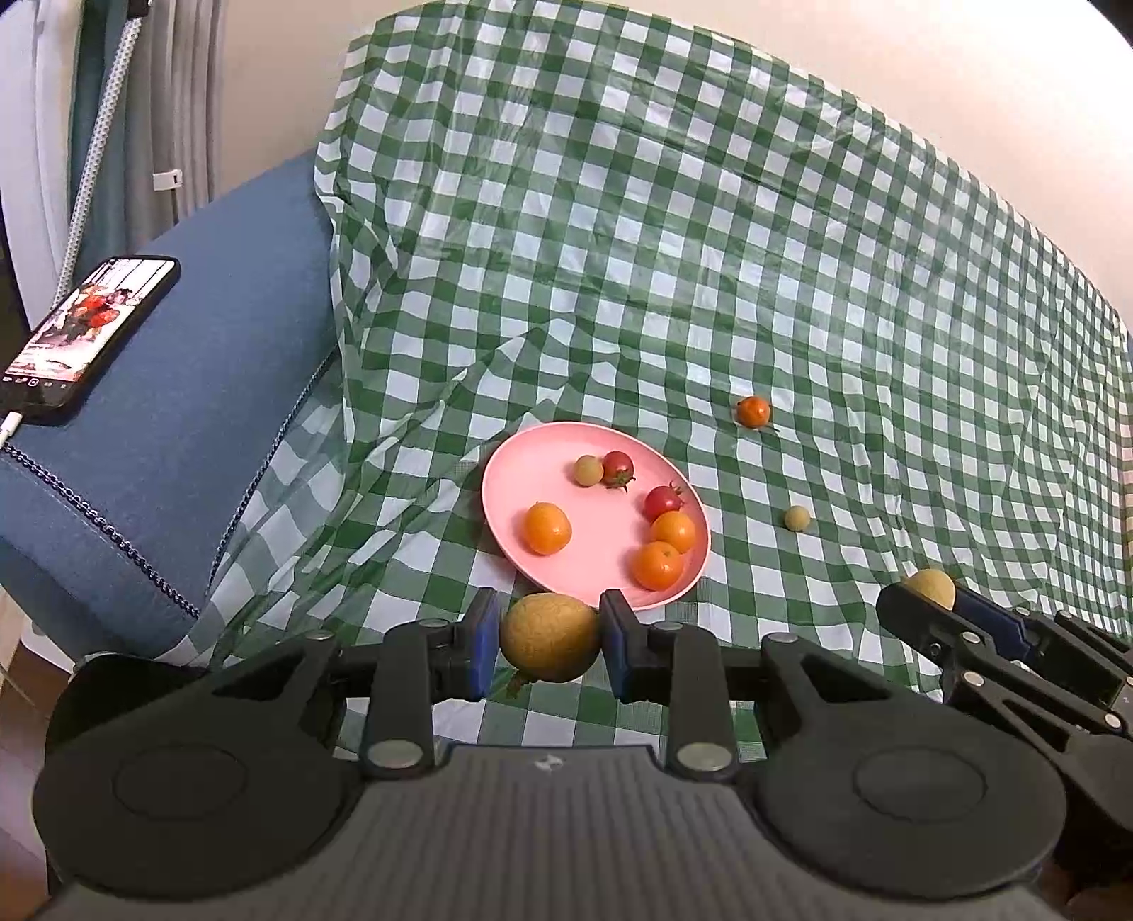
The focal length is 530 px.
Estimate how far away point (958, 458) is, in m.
0.622
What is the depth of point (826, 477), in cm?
57.5
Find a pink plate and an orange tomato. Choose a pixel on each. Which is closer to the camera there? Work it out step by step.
Pink plate: at (529, 468), depth ≈ 45.7 cm
Orange tomato: at (655, 564), depth ≈ 39.3 cm
Compare the depths: 39.3 < 45.7
Answer: orange tomato
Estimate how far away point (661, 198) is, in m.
0.614
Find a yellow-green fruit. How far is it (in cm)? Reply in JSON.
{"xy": [549, 635], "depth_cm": 12.6}
